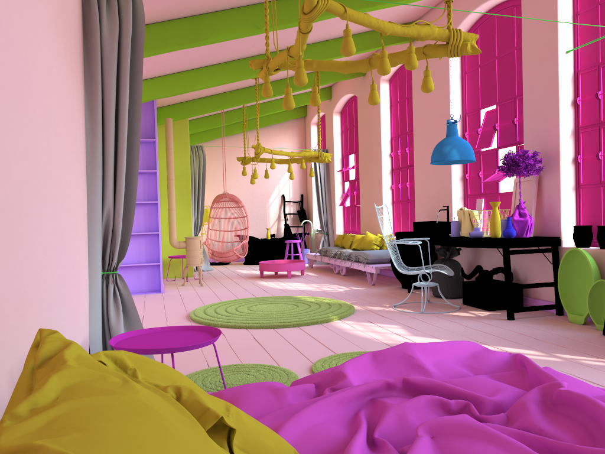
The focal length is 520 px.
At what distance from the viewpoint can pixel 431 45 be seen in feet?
13.4

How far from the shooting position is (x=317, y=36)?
293 inches

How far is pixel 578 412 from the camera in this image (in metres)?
1.67

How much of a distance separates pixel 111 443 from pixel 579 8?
6170 millimetres

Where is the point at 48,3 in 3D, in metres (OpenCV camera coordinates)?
(-1.09, -0.99, 2.26)

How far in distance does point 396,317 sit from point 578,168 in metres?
2.46

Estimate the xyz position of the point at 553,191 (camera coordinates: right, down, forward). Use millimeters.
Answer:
(2653, -442, 5542)

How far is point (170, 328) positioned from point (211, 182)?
421 inches

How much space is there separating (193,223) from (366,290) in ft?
16.9

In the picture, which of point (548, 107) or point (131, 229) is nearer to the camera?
point (131, 229)

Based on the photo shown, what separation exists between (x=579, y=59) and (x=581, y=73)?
152 millimetres

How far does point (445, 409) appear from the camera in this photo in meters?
1.85

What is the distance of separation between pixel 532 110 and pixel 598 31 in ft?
3.20

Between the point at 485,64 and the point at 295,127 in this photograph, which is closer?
the point at 485,64

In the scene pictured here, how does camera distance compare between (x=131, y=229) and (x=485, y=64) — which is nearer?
(x=131, y=229)

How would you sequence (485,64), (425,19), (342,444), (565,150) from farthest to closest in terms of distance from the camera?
(425,19) → (485,64) → (565,150) → (342,444)

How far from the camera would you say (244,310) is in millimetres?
5939

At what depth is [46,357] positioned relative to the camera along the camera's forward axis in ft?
3.66

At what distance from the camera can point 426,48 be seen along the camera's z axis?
13.4ft

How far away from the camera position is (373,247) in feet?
30.3

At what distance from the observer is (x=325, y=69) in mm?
4593

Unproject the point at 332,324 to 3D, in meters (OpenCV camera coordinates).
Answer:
(0.31, 0.92, 5.31)

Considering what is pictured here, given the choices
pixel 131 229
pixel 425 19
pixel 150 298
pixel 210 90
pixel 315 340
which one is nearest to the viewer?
pixel 131 229
